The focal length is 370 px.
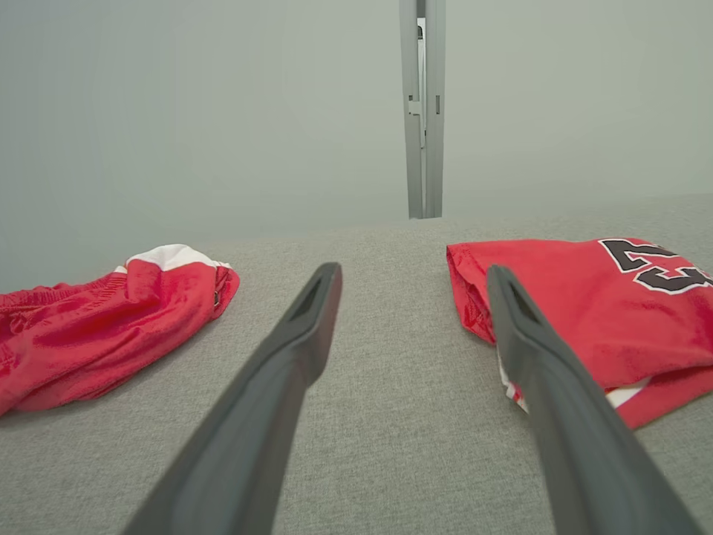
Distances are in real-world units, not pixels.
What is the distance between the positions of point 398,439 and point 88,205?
2.748ft

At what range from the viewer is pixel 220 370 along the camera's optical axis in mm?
287

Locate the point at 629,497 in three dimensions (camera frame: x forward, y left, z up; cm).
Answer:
(4.9, -4.0, -3.4)

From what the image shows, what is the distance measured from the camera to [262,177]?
77.6 cm

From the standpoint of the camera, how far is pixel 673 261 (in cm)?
27.4

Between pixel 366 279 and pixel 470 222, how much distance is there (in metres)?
0.193

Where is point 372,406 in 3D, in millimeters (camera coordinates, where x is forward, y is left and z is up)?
(242, -11, -92)

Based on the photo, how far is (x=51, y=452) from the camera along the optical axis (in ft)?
0.818

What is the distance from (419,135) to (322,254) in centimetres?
44.4

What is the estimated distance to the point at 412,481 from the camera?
201 millimetres

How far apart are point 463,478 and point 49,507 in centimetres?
23.5

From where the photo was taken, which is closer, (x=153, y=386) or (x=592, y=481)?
(x=592, y=481)

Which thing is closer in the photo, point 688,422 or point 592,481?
point 592,481

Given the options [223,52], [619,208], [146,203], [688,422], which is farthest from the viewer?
[146,203]

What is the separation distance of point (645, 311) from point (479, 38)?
624mm

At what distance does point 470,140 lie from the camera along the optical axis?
0.742m

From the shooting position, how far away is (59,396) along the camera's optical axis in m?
0.266

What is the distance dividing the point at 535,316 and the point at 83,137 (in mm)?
888

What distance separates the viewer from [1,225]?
0.804m

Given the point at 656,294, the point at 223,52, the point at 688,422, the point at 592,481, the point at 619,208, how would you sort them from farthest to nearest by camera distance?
the point at 223,52 → the point at 619,208 → the point at 656,294 → the point at 688,422 → the point at 592,481

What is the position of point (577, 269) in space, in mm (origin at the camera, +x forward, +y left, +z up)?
(289, -189, -2)

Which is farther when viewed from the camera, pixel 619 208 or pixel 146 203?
pixel 146 203

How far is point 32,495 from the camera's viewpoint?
226mm
